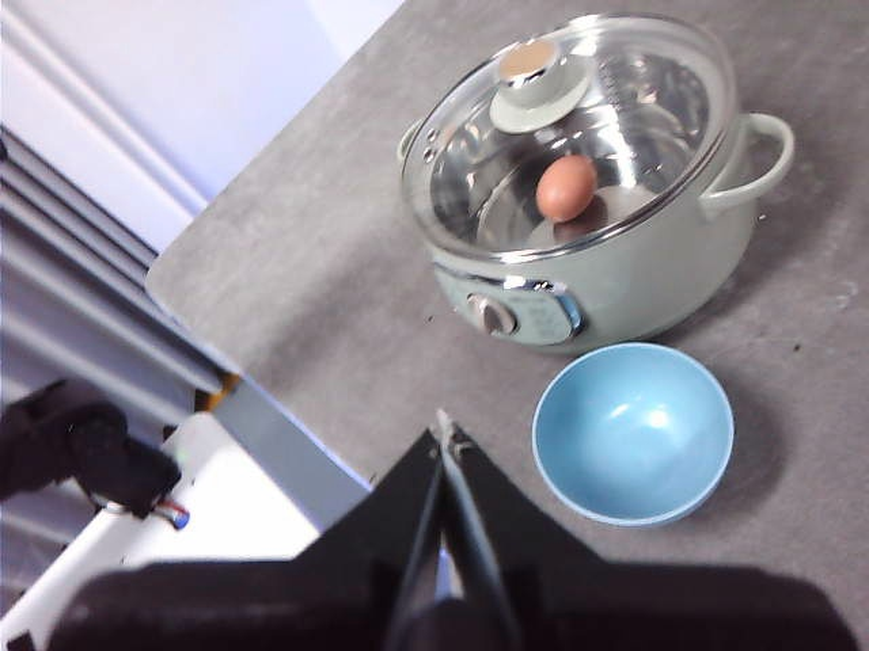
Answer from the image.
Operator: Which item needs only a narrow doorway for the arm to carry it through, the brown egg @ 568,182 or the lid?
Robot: the brown egg
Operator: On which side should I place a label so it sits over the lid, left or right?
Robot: right
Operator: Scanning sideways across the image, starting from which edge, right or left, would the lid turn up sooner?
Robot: right
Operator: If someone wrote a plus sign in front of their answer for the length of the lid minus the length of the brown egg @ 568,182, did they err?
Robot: no
